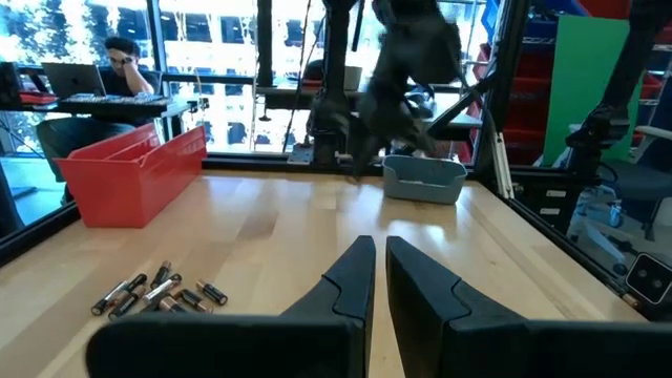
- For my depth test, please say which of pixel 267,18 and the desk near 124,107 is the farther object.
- The desk near 124,107.
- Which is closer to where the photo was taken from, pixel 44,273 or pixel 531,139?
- Pixel 44,273.
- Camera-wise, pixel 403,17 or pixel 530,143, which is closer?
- Pixel 403,17.
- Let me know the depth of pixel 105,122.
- Approx. 2.33 m.
